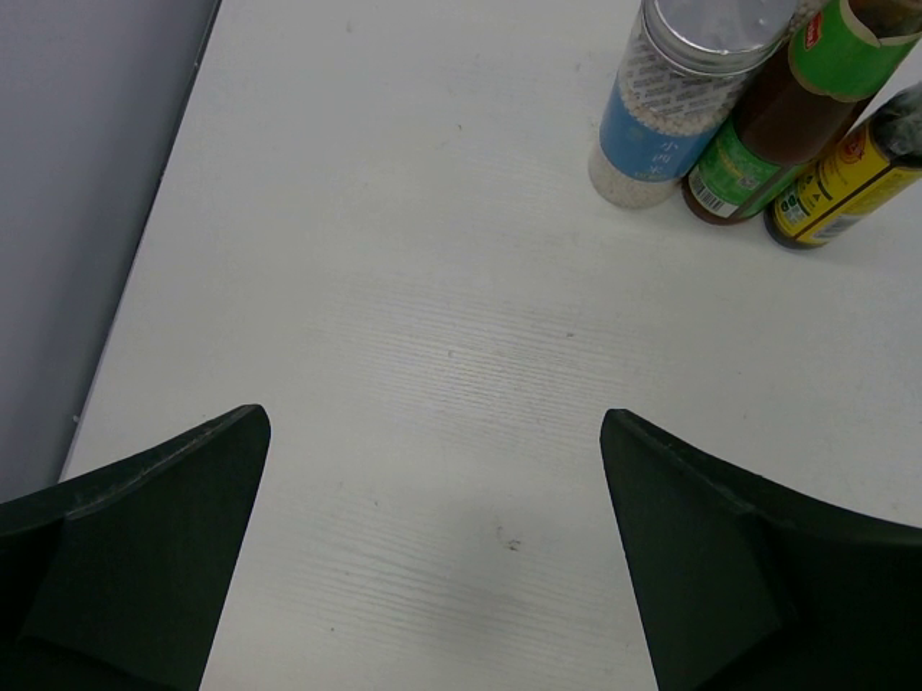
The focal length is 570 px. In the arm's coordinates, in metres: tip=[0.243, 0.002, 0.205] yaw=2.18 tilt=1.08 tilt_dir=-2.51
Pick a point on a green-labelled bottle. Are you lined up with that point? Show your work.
Green-labelled bottle: pixel (771, 130)
Spot straight below the gripper: (461, 447)
Error right in the image ≈ 0.147 m
Error up in the image ≈ 0.140 m
Image right, in the arm's axes = (cos(yaw), sin(yaw)) = (cos(2.18), sin(2.18)) = (-0.572, 0.820)
Image up, in the arm's axes = (-sin(yaw), cos(yaw)) = (-0.820, -0.572)
Move = error right × image right + error up × image up = 0.147 × (-0.572, 0.820) + 0.140 × (-0.820, -0.572) = (-0.199, 0.040) m
New position = tip + move = (0.243, 0.002) + (-0.199, 0.040) = (0.044, 0.042) m
Distance to move = √((-0.199)² + 0.040²) = 0.203 m
Lined up (within 0.02 m)? 0.203 ≥ 0.02, so no
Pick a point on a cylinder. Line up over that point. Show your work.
Cylinder: pixel (670, 87)
Spot straight below the gripper: (461, 447)
Error right in the image ≈ 0.094 m
Error up in the image ≈ 0.145 m
Image right, in the arm's axes = (cos(yaw), sin(yaw)) = (cos(2.18), sin(2.18)) = (-0.572, 0.820)
Image up, in the arm's axes = (-sin(yaw), cos(yaw)) = (-0.820, -0.572)
Move = error right × image right + error up × image up = 0.094 × (-0.572, 0.820) + 0.145 × (-0.820, -0.572) = (-0.173, -0.006) m
New position = tip + move = (0.243, 0.002) + (-0.173, -0.006) = (0.070, -0.004) m
Distance to move = √((-0.173)² + (-0.006)²) = 0.173 m
Lined up before the move (within 0.02 m)? 0.173 ≥ 0.02, so no
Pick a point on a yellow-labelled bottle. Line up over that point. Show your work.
Yellow-labelled bottle: pixel (850, 180)
Spot straight below the gripper: (461, 447)
Error right in the image ≈ 0.193 m
Error up in the image ≈ 0.125 m
Image right, in the arm's axes = (cos(yaw), sin(yaw)) = (cos(2.18), sin(2.18)) = (-0.572, 0.820)
Image up, in the arm's axes = (-sin(yaw), cos(yaw)) = (-0.820, -0.572)
Move = error right × image right + error up × image up = 0.193 × (-0.572, 0.820) + 0.125 × (-0.820, -0.572) = (-0.213, 0.087) m
New position = tip + move = (0.243, 0.002) + (-0.213, 0.087) = (0.030, 0.089) m
Distance to move = √((-0.213)² + 0.087²) = 0.230 m
Lined up before the move (within 0.02 m)? 0.230 ≥ 0.02, so no
